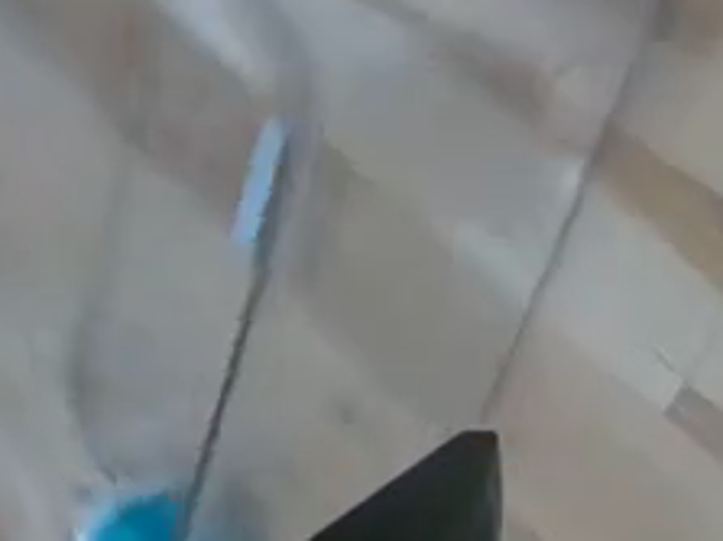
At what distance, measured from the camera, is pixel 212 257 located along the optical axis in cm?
31.1

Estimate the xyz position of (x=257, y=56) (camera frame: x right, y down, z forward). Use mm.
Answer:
(-25, -56, 289)

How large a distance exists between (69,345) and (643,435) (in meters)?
0.223

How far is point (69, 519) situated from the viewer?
1.261 feet

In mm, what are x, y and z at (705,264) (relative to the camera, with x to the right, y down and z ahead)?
(66, -1, 194)

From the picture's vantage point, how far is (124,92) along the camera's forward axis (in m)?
0.337

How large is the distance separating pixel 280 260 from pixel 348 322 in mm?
30

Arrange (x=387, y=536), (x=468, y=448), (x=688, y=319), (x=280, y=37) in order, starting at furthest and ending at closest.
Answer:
1. (x=280, y=37)
2. (x=688, y=319)
3. (x=468, y=448)
4. (x=387, y=536)

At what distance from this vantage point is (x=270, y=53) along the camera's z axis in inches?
11.23

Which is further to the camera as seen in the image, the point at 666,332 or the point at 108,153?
the point at 108,153

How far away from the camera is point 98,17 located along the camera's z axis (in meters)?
0.344

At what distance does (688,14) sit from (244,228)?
5.70 inches

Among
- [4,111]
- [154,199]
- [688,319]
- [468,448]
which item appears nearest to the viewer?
[468,448]

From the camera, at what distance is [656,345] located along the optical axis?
0.668 ft

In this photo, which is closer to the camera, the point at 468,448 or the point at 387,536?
the point at 387,536

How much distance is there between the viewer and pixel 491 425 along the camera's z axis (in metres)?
0.239

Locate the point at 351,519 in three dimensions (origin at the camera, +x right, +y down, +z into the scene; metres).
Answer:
(0.000, 0.020, 0.084)

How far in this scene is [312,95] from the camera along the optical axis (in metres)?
0.274

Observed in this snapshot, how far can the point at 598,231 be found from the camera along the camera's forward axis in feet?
0.697

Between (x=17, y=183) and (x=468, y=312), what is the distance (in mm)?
207

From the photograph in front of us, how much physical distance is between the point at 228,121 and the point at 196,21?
1.22 inches

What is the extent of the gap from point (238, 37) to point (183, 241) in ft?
0.206

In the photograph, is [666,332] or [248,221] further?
[248,221]
